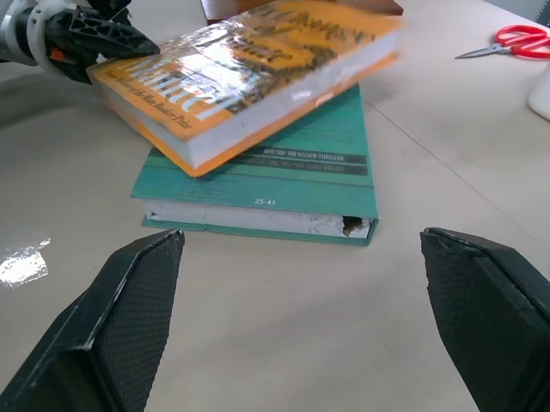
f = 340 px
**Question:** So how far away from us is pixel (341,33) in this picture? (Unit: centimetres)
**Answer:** 28.0 centimetres.

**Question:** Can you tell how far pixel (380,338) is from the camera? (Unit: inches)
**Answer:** 7.0 inches.

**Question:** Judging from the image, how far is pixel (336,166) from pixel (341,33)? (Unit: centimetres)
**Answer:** 12.6 centimetres.

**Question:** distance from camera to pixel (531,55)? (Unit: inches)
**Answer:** 15.9 inches.

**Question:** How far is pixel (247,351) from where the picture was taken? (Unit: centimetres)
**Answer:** 17.4 centimetres.

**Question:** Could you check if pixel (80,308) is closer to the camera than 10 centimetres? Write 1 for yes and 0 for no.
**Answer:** 1

